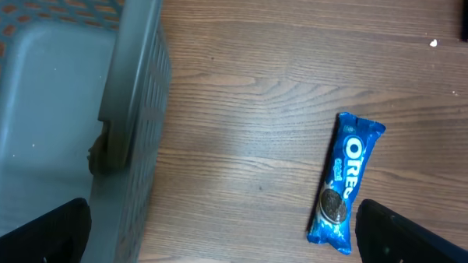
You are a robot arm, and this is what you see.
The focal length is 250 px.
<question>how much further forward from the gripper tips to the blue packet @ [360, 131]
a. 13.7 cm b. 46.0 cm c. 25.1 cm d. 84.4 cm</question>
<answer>c. 25.1 cm</answer>
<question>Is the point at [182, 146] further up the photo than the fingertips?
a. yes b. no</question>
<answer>a. yes</answer>
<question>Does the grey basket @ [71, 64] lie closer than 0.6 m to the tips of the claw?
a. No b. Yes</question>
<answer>b. Yes</answer>
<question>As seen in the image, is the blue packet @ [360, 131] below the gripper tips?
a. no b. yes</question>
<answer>a. no</answer>
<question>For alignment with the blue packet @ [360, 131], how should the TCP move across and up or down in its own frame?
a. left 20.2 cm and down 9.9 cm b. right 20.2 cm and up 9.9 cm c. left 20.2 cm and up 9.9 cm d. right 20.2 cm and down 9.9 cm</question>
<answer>d. right 20.2 cm and down 9.9 cm</answer>
